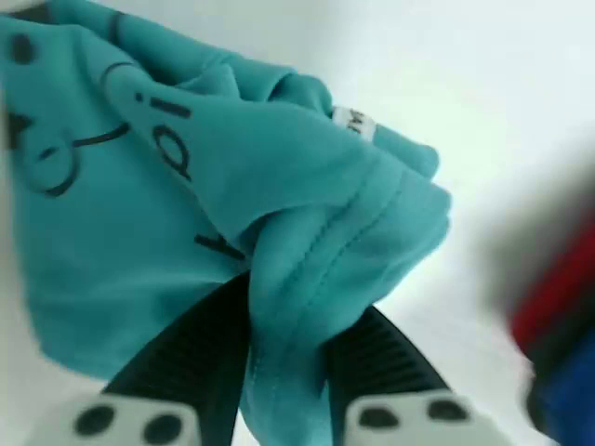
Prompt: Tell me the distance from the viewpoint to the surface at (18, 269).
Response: 19.5 centimetres

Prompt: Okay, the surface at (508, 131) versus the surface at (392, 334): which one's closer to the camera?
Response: the surface at (392, 334)

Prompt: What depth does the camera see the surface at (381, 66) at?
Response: 15.3 centimetres

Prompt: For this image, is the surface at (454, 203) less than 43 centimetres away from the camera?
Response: yes

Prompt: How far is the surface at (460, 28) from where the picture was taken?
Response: 14.7 centimetres

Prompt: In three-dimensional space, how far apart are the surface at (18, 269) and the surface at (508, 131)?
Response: 22.1 centimetres

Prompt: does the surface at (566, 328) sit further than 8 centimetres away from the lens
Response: yes

